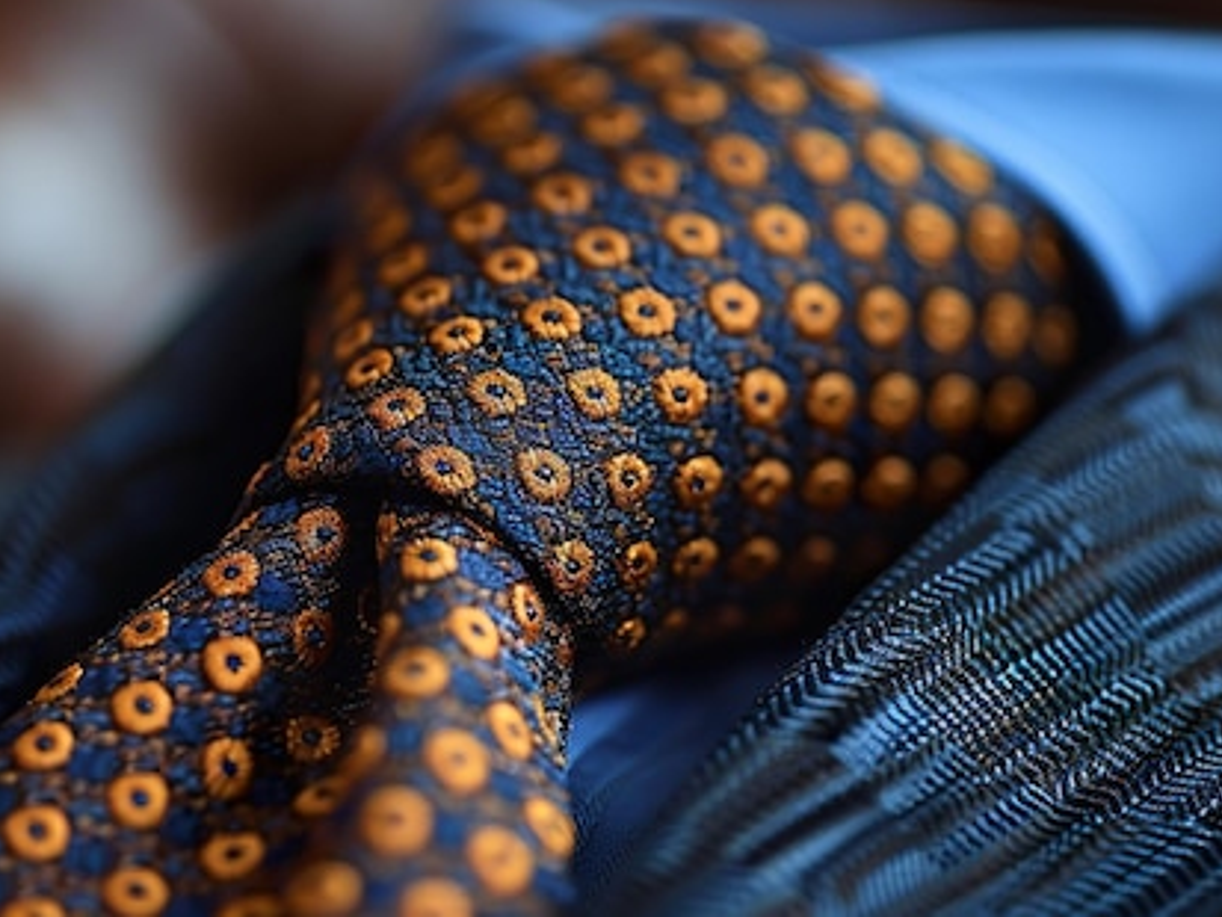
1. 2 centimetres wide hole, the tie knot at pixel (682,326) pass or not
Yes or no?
no
